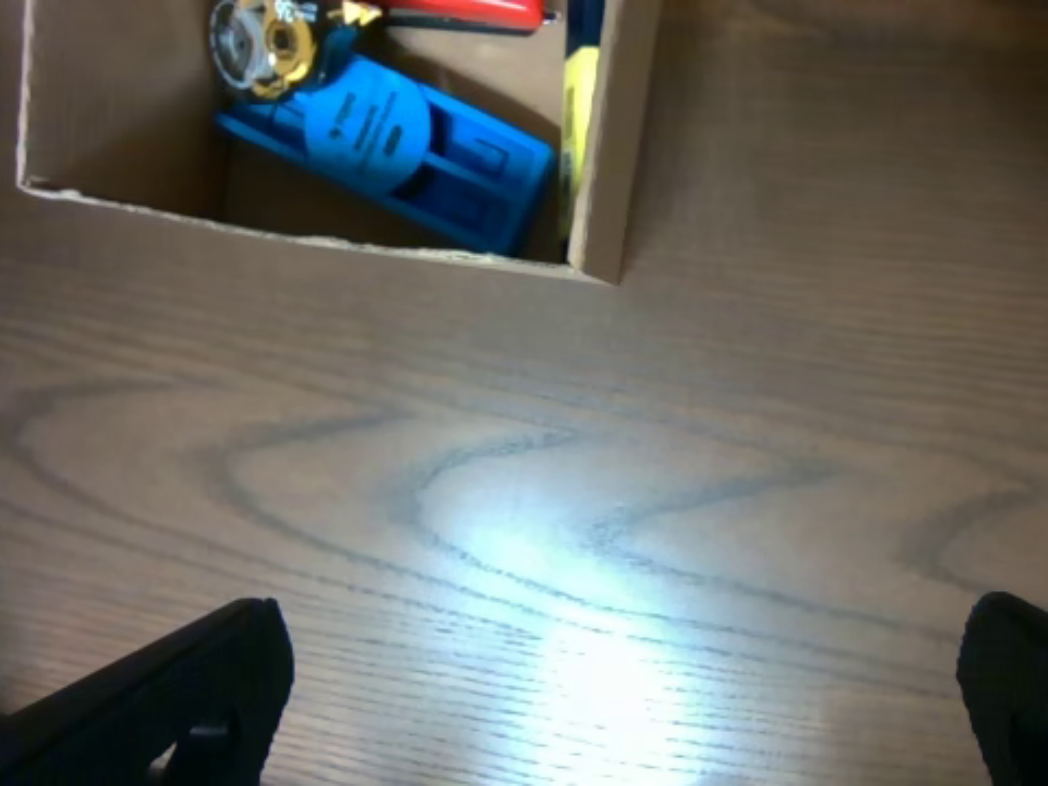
### What's the minimum gripper opening that fits around the blue case in m? Tell me briefly.
My estimate is 0.049 metres.

### How big is the blue case along its longest side in m? Tell me briefly.
That's around 0.109 metres.

### Give me the depth of the cardboard box. (in m) Tell me briefly.
Somewhere near 0.264 metres.

